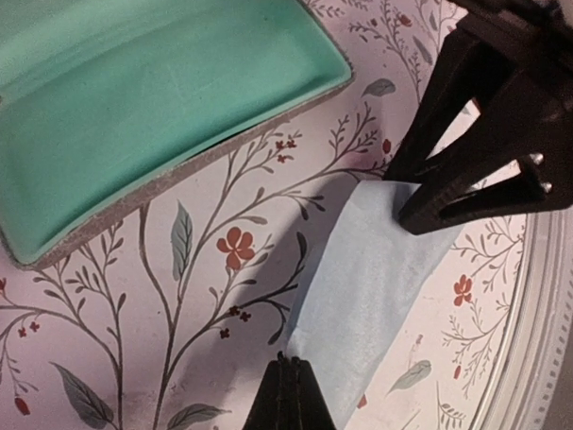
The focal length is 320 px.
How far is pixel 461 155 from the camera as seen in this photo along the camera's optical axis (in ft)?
0.330

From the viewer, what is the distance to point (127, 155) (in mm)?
112

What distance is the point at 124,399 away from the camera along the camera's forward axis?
3.90 inches

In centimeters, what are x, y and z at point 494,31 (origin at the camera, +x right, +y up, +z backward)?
(7.8, 6.9, -9.0)

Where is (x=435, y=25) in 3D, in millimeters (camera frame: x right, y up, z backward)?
(113, 143, -197)

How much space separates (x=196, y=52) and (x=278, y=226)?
8.6cm

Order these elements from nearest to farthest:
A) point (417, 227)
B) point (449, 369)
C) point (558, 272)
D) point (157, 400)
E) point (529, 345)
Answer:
point (157, 400) → point (417, 227) → point (449, 369) → point (529, 345) → point (558, 272)

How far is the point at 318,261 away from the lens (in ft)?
0.388

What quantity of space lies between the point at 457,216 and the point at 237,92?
108 mm

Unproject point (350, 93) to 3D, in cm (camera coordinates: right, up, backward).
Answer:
(3.3, 6.3, -15.5)

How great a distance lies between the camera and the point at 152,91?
11.9 centimetres

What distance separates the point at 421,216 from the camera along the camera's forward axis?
0.125m

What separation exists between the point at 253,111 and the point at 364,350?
4.40 inches

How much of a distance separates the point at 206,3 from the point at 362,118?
0.097 meters

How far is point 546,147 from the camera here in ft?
0.253

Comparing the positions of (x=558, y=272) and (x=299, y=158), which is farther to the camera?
(x=558, y=272)

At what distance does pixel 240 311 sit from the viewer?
4.75 inches

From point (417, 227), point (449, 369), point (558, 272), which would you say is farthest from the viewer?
point (558, 272)

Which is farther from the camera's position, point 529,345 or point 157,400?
point 529,345

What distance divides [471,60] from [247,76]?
96mm

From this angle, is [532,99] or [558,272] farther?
[558,272]

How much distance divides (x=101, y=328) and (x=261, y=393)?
68mm

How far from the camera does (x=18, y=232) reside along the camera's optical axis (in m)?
0.087
